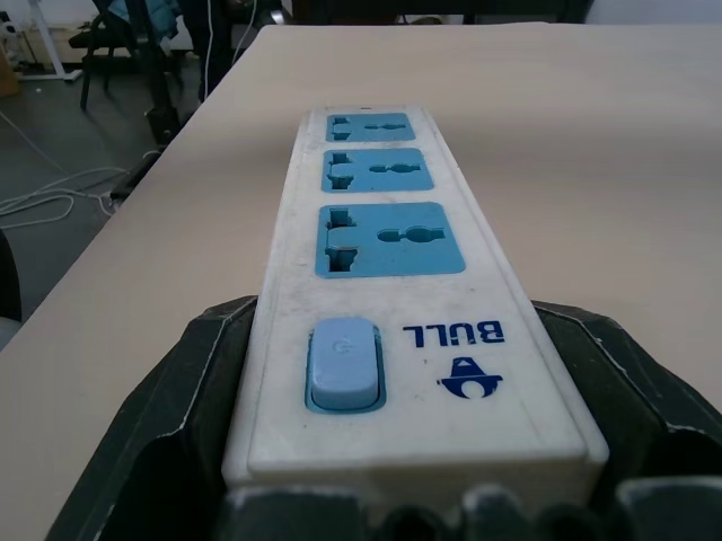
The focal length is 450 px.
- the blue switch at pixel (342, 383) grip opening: 11 mm
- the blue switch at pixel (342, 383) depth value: 67 mm
